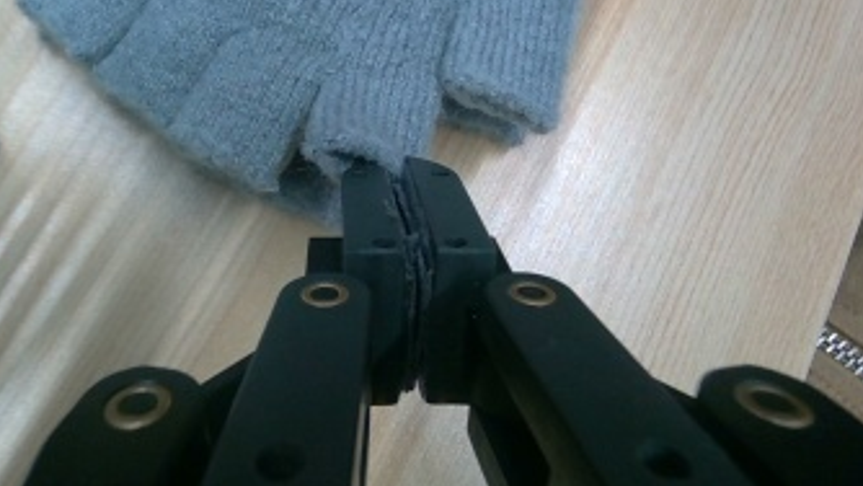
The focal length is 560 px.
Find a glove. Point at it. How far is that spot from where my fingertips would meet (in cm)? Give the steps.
Where the fingertips would meet: at (406, 227), depth ≈ 11.2 cm
Glove: at (290, 29), depth ≈ 12.6 cm
Forward = object depth - fingertip depth = 12.6 - 11.2 = 1.4 cm
Right of the fingertips ≈ -2.5 cm
Down from the fingertips ≈ -4.4 cm
Straight-line distance = sqrt(forward^2 + right^2 + down^2) = sqrt(1.4^2 + (-2.5)^2 + (-4.4)^2) = 5.3 cm
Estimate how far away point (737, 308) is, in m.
0.144
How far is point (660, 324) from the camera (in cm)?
14.1
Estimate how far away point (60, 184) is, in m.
0.132
